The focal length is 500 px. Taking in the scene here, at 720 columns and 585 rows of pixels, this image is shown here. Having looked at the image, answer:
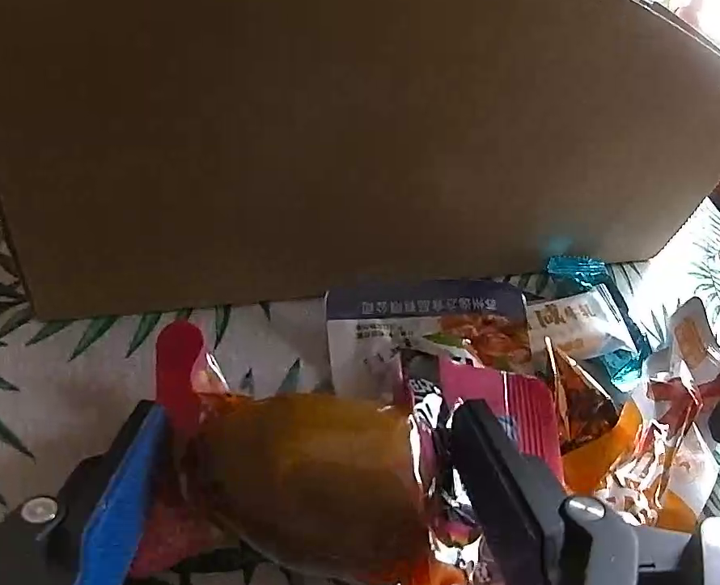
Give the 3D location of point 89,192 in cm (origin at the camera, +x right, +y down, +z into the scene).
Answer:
(-6.0, -2.2, 9.7)

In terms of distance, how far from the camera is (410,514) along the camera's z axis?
9.1cm

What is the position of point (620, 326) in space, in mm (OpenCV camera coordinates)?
(103, 14, 176)

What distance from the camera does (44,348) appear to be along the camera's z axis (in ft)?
0.41

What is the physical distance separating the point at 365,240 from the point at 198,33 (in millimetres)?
83

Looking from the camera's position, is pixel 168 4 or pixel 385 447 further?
pixel 385 447

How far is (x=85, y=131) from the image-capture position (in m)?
0.08

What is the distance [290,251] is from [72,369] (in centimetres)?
7.2

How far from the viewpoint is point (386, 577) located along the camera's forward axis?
9.1 cm

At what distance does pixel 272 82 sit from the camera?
0.09 metres

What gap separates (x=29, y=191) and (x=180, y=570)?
95mm

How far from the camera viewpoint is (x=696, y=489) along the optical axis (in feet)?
0.47

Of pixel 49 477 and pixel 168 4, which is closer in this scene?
pixel 168 4

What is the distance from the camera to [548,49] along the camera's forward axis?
10.5cm

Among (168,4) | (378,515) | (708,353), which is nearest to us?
(168,4)

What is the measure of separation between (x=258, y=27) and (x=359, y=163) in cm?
4.6

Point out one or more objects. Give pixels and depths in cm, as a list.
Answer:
- white-and-blue packet (423, 318): 15.2 cm
- big open cardboard box (332, 99): 10.0 cm
- pink packet (525, 410): 12.7 cm
- brown bun (325, 486): 9.0 cm

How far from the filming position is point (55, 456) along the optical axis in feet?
0.35
